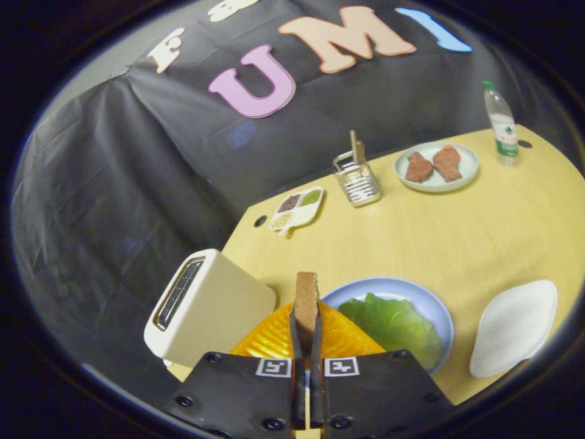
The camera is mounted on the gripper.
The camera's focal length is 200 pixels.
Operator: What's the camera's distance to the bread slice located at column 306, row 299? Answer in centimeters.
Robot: ~11.7 cm
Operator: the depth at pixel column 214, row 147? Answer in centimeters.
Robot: ~73.6 cm
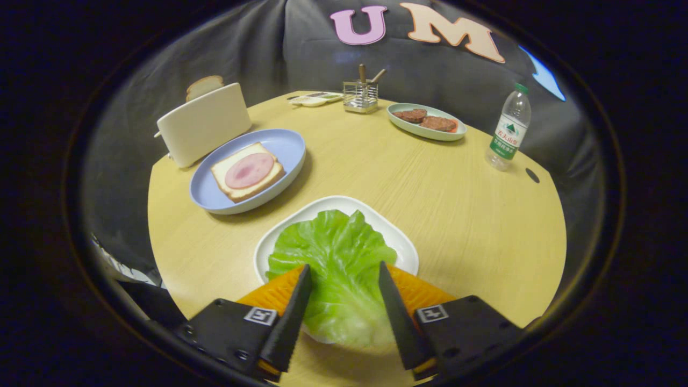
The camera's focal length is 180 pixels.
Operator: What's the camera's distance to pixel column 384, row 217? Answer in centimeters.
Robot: ~19.8 cm
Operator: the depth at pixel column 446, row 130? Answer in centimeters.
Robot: ~33.9 cm
